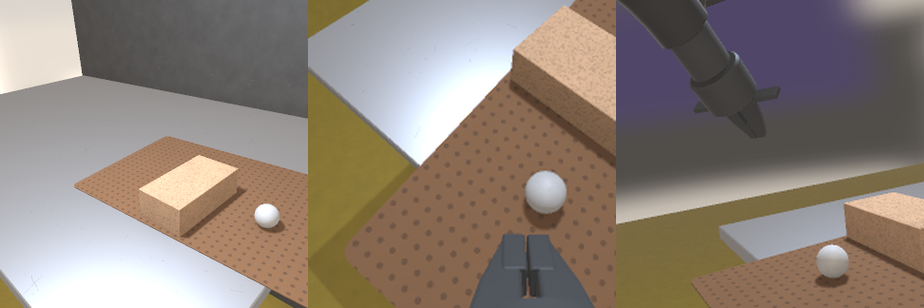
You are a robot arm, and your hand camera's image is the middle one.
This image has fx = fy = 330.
The range from the camera to pixel x=321, y=190 is 131.2 cm.
Looking at pixel x=545, y=50 and pixel x=390, y=101, the camera sits closer to pixel x=545, y=50.
Relative to the camera, the box at x=600, y=85 sits at a depth of 34.0 cm.
